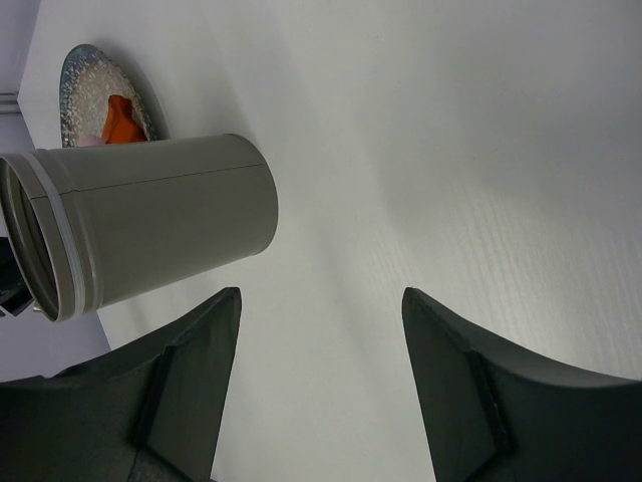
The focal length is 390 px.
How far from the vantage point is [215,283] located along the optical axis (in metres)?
0.405

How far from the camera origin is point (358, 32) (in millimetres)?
222

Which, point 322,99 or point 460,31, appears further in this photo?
point 322,99

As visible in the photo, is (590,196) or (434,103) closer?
(590,196)

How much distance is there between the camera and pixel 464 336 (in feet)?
0.310

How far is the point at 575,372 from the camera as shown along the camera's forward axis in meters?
0.071

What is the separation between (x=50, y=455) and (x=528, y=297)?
0.202m

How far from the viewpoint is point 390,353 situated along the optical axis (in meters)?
0.271

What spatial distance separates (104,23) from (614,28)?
467 mm

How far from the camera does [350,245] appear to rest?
269 mm

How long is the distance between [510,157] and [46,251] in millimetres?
301

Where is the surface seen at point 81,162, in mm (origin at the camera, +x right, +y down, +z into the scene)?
(-140, -48, 224)

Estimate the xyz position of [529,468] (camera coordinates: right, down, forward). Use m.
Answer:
(0.034, 0.037, 0.064)

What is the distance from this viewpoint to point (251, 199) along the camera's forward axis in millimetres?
290

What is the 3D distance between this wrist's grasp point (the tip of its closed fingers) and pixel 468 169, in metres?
0.109

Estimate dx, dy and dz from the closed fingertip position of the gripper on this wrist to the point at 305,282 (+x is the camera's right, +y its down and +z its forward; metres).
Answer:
(-0.014, 0.010, 0.161)

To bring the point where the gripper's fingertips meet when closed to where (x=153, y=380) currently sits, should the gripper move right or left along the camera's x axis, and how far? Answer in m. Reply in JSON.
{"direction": "left", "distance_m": 0.031}

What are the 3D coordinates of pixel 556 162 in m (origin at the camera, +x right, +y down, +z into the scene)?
(0.104, -0.037, 0.174)

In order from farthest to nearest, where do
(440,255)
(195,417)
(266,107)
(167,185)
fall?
(266,107), (167,185), (440,255), (195,417)

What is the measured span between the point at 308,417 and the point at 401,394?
121 mm

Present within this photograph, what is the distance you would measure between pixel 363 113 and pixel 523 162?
95mm

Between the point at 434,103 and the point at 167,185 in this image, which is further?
the point at 167,185

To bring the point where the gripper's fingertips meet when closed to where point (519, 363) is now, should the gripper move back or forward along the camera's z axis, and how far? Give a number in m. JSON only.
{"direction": "back", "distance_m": 0.072}

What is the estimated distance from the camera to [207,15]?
30.4cm

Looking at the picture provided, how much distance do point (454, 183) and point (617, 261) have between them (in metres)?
0.081

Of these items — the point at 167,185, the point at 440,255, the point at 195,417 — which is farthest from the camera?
the point at 167,185

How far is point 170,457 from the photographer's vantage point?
0.271ft
